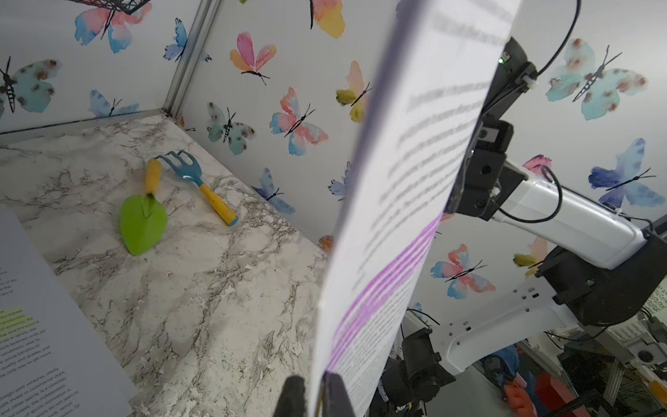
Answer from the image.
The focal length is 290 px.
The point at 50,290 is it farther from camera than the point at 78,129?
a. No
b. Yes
a. No
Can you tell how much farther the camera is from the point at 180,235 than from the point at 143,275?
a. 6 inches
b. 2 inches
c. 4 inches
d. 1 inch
c. 4 inches
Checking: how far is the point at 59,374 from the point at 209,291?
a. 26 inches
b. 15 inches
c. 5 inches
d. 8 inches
d. 8 inches
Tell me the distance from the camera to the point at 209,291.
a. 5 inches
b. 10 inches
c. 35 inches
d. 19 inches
d. 19 inches
